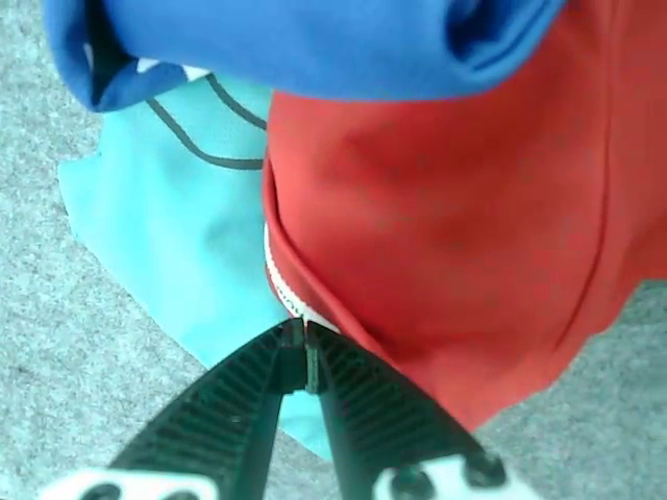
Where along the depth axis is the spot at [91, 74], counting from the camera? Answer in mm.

105 millimeters

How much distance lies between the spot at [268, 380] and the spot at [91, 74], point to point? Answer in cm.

7.9 centimeters

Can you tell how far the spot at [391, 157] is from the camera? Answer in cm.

10.7 centimeters

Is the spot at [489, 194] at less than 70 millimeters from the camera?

No

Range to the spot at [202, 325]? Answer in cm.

15.8 centimeters

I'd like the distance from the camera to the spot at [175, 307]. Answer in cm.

15.7 centimeters

